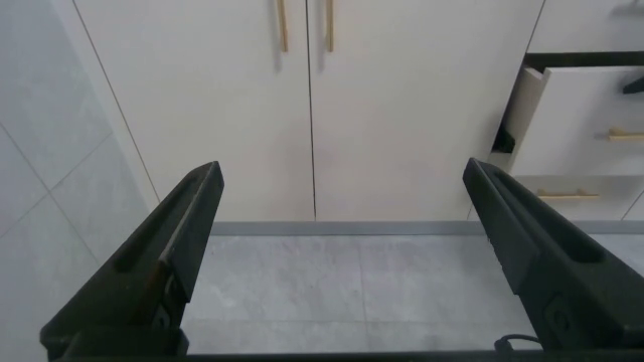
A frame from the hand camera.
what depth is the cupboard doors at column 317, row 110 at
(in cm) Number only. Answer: 68.6
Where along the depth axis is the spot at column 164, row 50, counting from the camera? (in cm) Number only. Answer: 60.4
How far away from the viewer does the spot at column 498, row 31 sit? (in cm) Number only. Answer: 58.7
